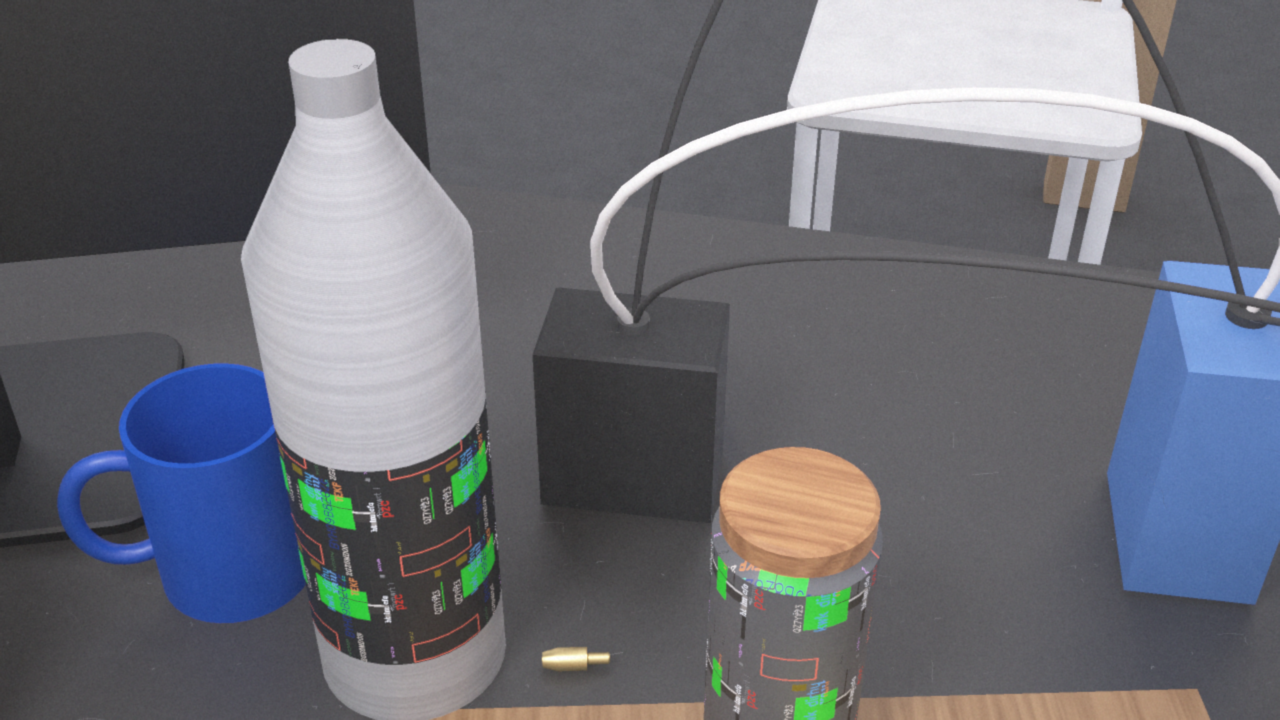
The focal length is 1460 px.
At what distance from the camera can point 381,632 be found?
63.2cm

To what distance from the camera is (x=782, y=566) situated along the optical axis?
0.56 metres

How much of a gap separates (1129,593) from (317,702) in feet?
1.32

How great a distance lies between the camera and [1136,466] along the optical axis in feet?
2.40

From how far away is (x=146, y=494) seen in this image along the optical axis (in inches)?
26.63

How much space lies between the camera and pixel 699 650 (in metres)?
0.70

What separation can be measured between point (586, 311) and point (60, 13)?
11.21 inches

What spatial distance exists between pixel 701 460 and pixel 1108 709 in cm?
22.7

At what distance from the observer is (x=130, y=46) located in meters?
0.69

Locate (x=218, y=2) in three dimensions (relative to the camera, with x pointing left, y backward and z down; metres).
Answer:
(0.197, -0.684, -0.167)

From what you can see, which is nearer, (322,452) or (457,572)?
(322,452)

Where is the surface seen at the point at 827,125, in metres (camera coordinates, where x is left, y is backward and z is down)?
(-0.237, -1.846, -0.296)

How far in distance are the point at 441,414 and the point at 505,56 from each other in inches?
98.20

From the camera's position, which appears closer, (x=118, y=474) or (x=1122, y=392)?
(x=118, y=474)

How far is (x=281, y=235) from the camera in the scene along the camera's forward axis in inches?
20.85

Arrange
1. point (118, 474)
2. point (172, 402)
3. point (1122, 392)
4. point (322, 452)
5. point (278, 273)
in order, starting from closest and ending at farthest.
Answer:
point (278, 273)
point (322, 452)
point (172, 402)
point (118, 474)
point (1122, 392)

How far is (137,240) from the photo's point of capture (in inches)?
29.64
